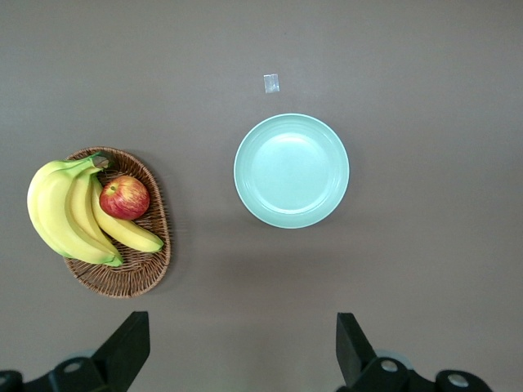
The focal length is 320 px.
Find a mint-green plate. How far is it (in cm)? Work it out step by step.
Position in the image: (291, 162)
Edges: (234, 171), (349, 171)
Span in the image = 349 − 234 = 115 px
Physical span ≈ 19.7 cm
Distance = focal length × physical span / span in the image = 320 × 19.7 / 115 = 54.8 cm
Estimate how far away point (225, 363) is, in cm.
63.7
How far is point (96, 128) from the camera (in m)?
0.569
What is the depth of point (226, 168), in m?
0.571
